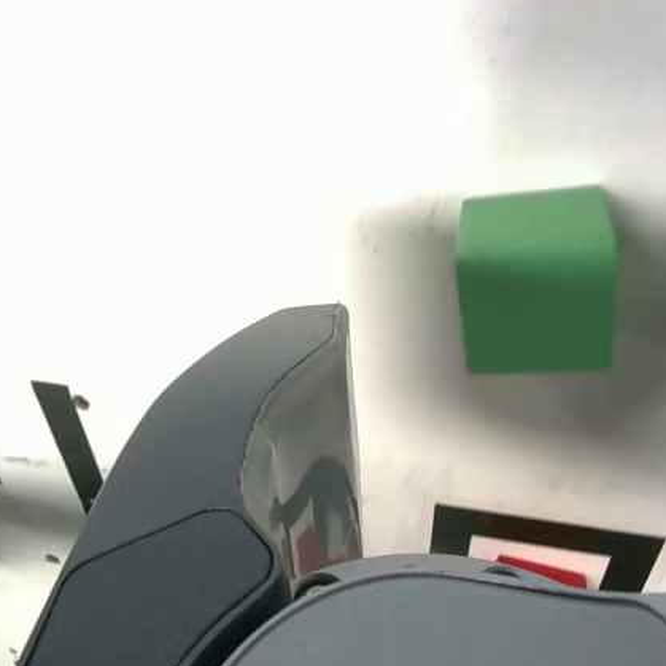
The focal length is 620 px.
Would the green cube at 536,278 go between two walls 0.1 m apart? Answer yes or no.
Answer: Yes
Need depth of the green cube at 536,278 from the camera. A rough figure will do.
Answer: Close to 16 cm.
